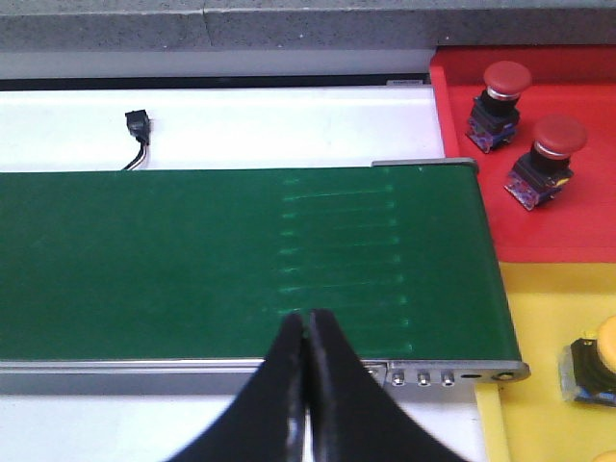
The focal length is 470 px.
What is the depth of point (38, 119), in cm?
51.0
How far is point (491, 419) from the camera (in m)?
0.293
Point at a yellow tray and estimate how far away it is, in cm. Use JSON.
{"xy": [559, 300], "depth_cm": 35.8}
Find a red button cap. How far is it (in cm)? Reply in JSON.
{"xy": [507, 77], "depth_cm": 39.2}
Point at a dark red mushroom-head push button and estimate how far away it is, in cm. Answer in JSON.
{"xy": [495, 115], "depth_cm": 41.7}
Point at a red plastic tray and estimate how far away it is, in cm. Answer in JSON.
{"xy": [572, 228], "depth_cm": 39.4}
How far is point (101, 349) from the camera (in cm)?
28.8
